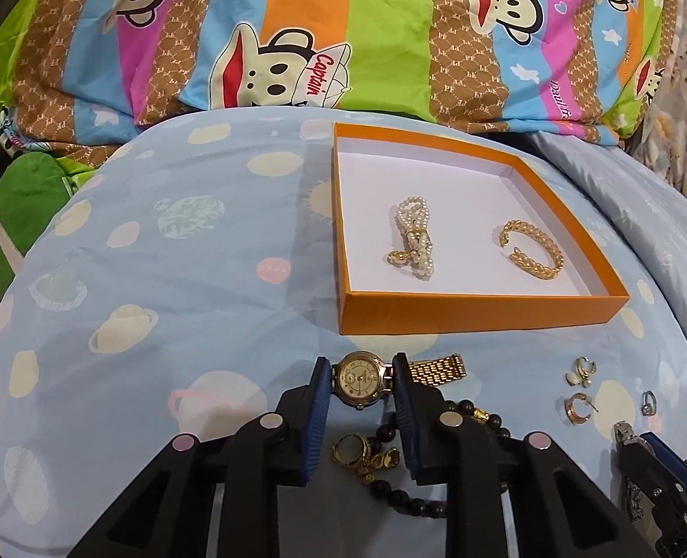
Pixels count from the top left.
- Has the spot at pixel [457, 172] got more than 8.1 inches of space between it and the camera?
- yes
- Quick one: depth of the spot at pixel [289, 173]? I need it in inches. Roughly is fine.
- I'd say 9 inches.
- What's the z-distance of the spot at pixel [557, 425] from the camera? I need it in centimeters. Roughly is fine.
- Roughly 11 centimeters from the viewpoint.
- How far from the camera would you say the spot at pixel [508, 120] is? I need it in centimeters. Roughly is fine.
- That's 41 centimeters.
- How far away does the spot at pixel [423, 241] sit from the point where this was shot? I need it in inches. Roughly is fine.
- 7 inches from the camera.
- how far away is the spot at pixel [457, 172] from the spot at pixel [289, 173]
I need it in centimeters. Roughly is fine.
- My estimate is 17 centimeters.
